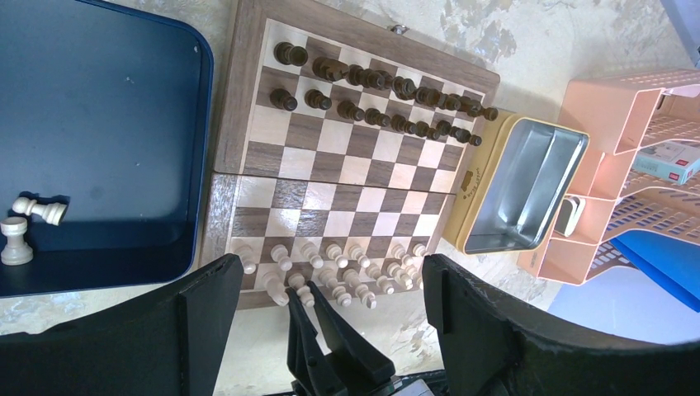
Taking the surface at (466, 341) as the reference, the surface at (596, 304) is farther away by 67.8cm.
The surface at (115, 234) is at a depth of 28.5cm.
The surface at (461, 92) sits 37.3cm from the camera.
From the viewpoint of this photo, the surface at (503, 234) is 56.4cm away.
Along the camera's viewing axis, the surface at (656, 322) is 69.3cm out.
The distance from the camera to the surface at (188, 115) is 27.6cm.
